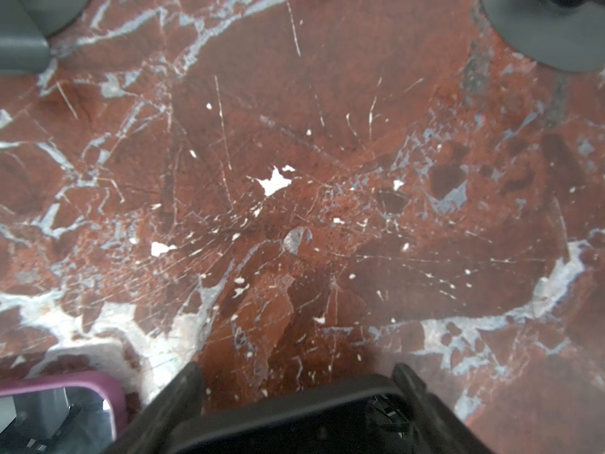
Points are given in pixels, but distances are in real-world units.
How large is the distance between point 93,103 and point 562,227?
0.203 metres

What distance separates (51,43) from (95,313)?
0.314ft

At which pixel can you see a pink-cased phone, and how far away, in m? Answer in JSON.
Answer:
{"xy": [29, 412], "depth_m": 0.080}

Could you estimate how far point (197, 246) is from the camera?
0.098 m

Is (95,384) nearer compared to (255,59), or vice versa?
(95,384)

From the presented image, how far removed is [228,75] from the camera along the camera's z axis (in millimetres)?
101

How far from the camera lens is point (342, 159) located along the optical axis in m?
0.107

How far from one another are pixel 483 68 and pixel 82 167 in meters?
0.170

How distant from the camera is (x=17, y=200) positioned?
0.089 metres

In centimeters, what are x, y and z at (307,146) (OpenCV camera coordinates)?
(0.2, -3.1, 10.5)

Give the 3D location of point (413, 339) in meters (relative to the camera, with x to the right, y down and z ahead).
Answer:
(0.046, 0.044, 0.109)

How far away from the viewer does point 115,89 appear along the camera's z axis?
3.73 inches

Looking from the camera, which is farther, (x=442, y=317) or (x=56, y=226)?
(x=442, y=317)

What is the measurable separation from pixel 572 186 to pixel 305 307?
0.133m

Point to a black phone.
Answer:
[293, 416]

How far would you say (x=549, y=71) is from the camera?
0.122 metres

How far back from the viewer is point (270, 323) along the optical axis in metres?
0.101

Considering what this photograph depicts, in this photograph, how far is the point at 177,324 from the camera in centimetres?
9.6
